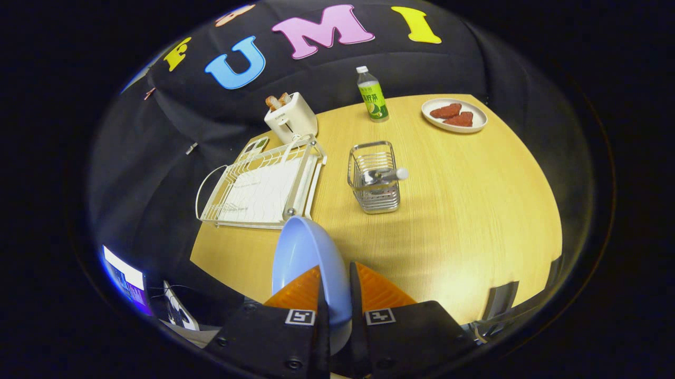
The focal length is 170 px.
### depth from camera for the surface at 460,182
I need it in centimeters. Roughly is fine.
28 cm

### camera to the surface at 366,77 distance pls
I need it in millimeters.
352 mm

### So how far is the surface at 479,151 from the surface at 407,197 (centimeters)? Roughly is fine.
23 cm

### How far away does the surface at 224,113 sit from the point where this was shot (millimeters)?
679 mm

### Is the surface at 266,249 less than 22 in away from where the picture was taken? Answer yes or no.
yes

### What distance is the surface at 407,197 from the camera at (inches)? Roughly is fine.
12 in

